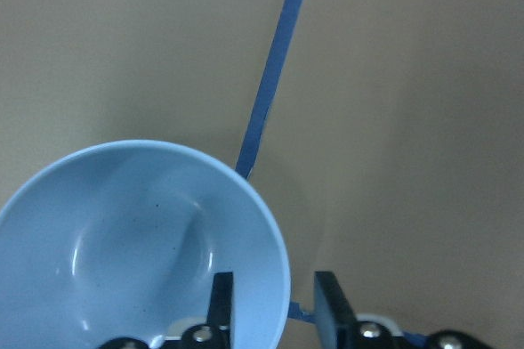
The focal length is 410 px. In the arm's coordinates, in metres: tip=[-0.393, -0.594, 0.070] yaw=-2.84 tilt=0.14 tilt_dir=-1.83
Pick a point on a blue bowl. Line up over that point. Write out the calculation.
Blue bowl: at (108, 247)
Where the gripper would land: (260, 266)
Gap right in the image ≈ -0.080 m
Gap up in the image ≈ 0.007 m
Image right, in the arm's axes = (cos(yaw), sin(yaw)) = (cos(-2.84), sin(-2.84)) = (-0.955, -0.297)
Image up, in the arm's axes = (-sin(yaw), cos(yaw)) = (0.297, -0.955)
Move = gap right × image right + gap up × image up = -0.080 × (-0.955, -0.297) + 0.007 × (0.297, -0.955) = (0.078, 0.017) m
New position = tip + move = (-0.393, -0.594) + (0.078, 0.017) = (-0.315, -0.577) m
Distance to move = √(0.078² + 0.017²) = 0.080 m
Lined up before moving (within 0.02 m)? 0.080 ≥ 0.02, so no
